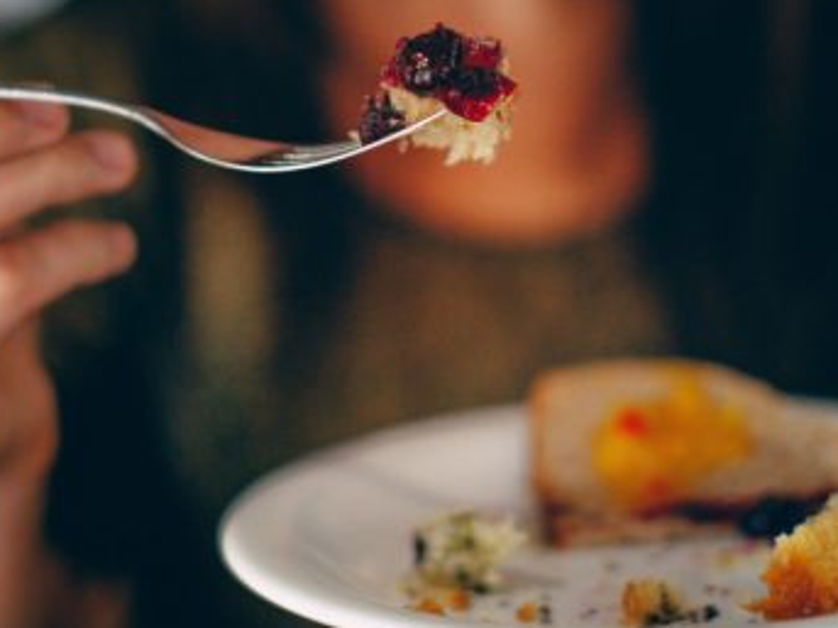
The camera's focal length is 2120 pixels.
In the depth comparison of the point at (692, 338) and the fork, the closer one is the fork.
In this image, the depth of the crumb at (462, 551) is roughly 49.5 cm.
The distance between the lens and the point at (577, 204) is 72.0 cm.
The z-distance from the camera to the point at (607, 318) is 72.1 cm.
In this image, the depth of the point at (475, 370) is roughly 71.7 cm.
